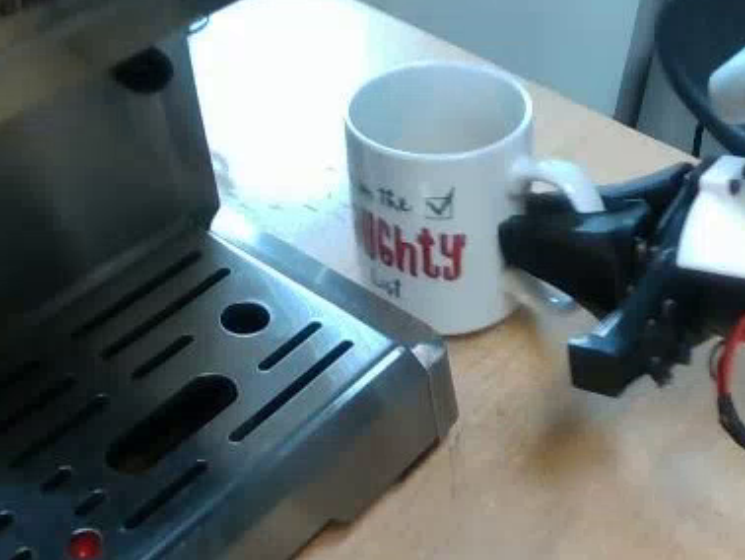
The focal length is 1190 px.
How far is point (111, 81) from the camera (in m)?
0.424
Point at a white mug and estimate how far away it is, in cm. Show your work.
Position in the image: (440, 164)
Opposite edges: (372, 81), (519, 287)
Apparent size = √((519 − 372)² + (287 − 81)²) = 253 px
Real size ≈ 10.7 cm
Depth = focal length × real size / apparent size = 1190 × 10.7 / 253 = 50.3 cm
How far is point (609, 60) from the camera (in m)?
1.467
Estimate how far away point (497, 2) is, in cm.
147.2
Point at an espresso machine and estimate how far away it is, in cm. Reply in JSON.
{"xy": [107, 409], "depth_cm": 42.2}
